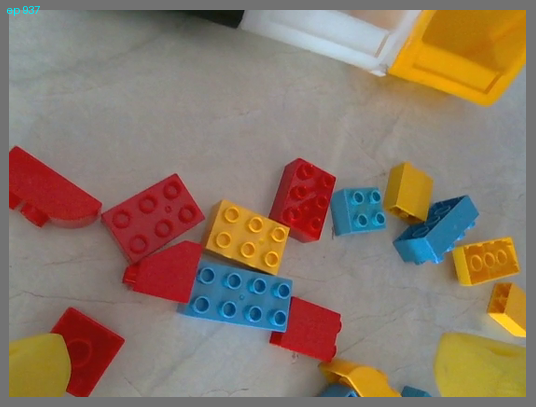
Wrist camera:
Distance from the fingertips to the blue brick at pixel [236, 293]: 5 inches.
